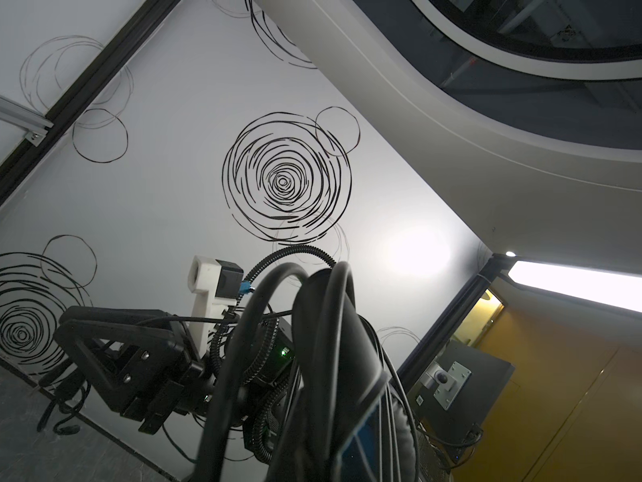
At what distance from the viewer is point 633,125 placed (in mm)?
1556

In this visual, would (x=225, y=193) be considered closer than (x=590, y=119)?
Yes

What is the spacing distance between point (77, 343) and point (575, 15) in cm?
231.6

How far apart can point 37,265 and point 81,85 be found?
0.40 metres

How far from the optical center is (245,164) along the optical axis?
67.2cm

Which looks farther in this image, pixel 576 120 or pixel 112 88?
pixel 576 120

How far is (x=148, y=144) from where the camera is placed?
64.0cm

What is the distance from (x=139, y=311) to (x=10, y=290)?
0.64 m

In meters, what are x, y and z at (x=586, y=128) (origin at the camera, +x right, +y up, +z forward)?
(1.637, 0.647, 1.676)

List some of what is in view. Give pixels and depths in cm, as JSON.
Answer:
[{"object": "headband", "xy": [329, 354], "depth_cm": 8.0}]

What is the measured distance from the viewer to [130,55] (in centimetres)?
62.3

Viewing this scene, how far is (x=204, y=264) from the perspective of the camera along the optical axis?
26.0 cm

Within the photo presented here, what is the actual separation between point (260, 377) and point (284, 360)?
3.1cm

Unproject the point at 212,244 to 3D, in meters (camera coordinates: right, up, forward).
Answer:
(-0.270, -0.009, 0.667)

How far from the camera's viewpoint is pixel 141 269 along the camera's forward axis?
0.65 m

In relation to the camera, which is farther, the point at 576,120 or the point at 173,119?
the point at 576,120

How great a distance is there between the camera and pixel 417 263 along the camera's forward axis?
29.27 inches

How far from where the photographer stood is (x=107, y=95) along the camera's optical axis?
24.60 inches
